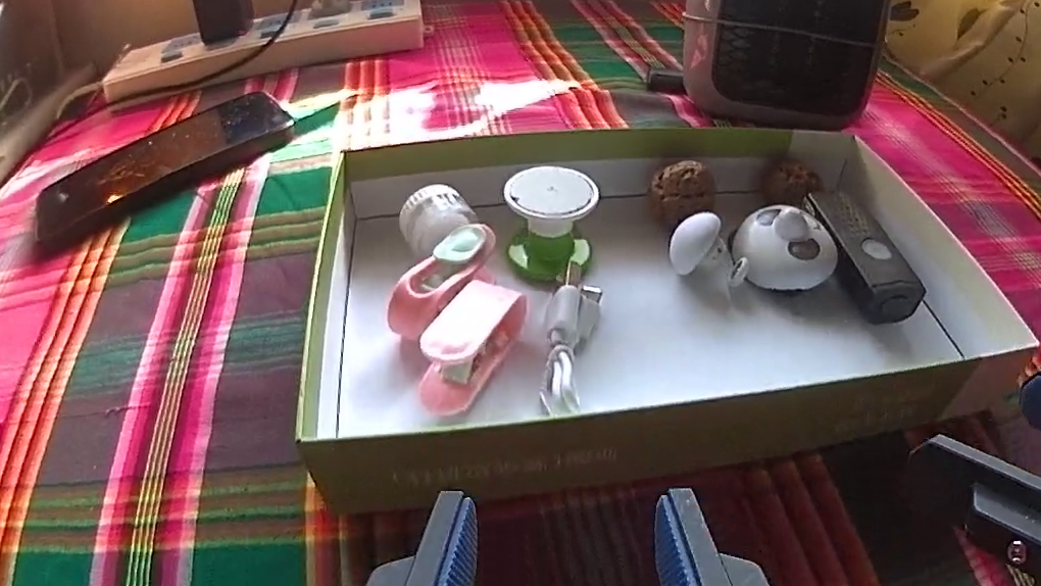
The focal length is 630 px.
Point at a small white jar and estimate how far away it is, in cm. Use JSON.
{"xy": [433, 213], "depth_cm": 22.3}
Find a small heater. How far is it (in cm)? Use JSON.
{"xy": [789, 21], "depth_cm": 29.2}
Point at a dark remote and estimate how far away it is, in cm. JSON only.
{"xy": [866, 257], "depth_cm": 22.3}
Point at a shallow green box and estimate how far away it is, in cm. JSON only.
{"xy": [646, 445], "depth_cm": 16.4}
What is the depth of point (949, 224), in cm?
29.2
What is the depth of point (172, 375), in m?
0.20
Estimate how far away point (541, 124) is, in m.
0.33
